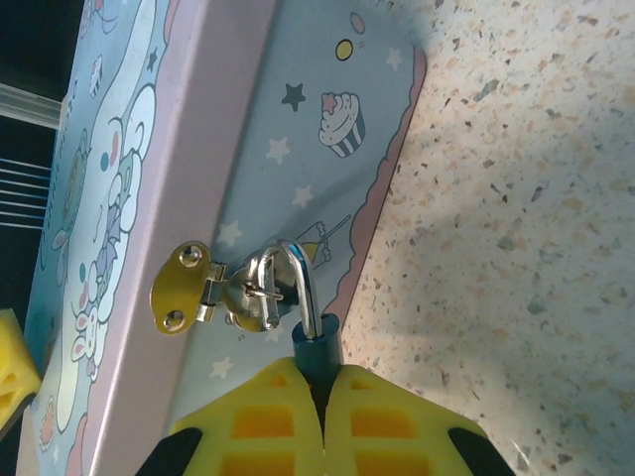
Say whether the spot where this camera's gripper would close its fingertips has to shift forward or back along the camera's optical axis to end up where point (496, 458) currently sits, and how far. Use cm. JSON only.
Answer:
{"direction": "back", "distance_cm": 3.8}

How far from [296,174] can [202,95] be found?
31 mm

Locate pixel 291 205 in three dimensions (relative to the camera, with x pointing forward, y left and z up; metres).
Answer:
(0.105, 0.007, 0.010)

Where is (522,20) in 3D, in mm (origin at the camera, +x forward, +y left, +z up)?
(104, -55, 60)

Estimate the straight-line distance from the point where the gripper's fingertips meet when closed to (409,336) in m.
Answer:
0.037

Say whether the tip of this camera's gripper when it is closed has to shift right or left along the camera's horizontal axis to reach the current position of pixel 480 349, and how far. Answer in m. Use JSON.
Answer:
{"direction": "right", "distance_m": 0.041}

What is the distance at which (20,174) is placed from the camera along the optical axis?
67.5 cm

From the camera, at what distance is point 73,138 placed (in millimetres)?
147

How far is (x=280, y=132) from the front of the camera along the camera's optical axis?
9.6cm

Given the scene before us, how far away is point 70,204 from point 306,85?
3.86 inches

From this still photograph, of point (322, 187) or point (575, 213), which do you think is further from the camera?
point (322, 187)

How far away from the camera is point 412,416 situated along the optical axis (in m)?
0.067

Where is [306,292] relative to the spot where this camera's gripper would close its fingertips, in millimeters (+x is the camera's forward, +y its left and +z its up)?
(-8, 4, 24)

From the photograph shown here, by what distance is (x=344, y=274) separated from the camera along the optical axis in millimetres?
129

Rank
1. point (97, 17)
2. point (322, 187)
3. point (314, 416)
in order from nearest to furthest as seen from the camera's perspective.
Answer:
point (314, 416) < point (322, 187) < point (97, 17)

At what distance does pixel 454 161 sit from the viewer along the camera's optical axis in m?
0.114

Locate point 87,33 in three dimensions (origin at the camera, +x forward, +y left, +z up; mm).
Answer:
(150, 90, 82)

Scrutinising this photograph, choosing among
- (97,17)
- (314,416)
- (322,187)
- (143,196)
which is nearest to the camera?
(314,416)

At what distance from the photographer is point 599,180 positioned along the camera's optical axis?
87 millimetres

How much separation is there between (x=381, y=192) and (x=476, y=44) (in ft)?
0.169

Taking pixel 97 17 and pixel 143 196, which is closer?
pixel 143 196

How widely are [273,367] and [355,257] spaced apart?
0.175 ft

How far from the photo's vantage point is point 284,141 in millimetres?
97

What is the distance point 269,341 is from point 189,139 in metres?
0.063

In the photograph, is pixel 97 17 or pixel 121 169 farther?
pixel 97 17

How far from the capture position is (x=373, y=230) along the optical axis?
13.2 centimetres

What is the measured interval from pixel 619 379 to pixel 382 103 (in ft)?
0.294
